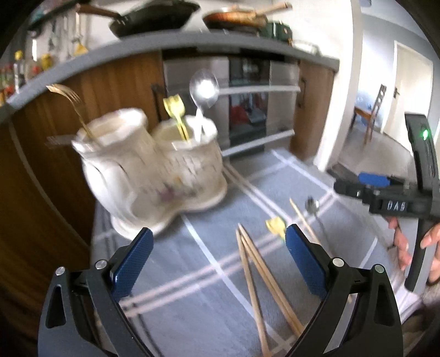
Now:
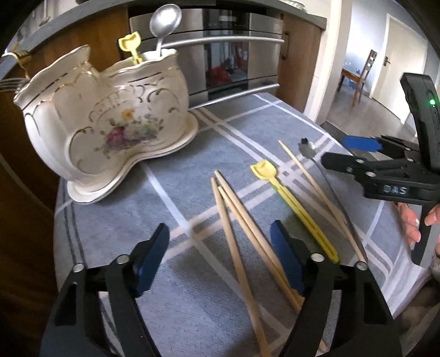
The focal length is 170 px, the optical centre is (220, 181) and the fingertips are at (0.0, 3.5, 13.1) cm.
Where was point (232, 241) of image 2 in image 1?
[249, 277]
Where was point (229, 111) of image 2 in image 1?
[250, 169]
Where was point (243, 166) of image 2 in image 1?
[260, 220]
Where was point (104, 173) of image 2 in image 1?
[150, 218]
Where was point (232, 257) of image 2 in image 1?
[248, 288]
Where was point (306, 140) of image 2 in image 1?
[312, 199]
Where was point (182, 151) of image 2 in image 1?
[212, 205]
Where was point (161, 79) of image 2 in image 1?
[205, 152]
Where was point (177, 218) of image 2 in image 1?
[209, 258]
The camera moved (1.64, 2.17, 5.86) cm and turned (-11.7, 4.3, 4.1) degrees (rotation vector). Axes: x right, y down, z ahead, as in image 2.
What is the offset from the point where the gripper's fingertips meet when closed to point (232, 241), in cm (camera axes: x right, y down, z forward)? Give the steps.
In image 1: (249, 277)
Lens distortion: too large to triangulate
Depth ~ 13.6 cm
Right of the camera ~ 1.1 cm
Down from the camera ~ 5.0 cm
Offset = (right, down, depth) - fingertips = (1.1, 5.0, 13.6) - (0.0, 3.5, 13.1) = (1.1, 1.5, 0.5) cm
Between the fingers? maybe
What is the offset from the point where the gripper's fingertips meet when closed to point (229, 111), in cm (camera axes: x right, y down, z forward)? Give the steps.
In image 1: (250, 169)
Lens distortion: too large to triangulate
Depth ~ 26.1 cm
Right of the camera ~ 1.5 cm
Down from the camera ~ -11.6 cm
Offset = (right, down, depth) - fingertips = (1.5, -11.6, 26.1) - (0.0, 3.5, 13.1) = (1.5, -15.1, 13.0) cm
Between the fingers? no
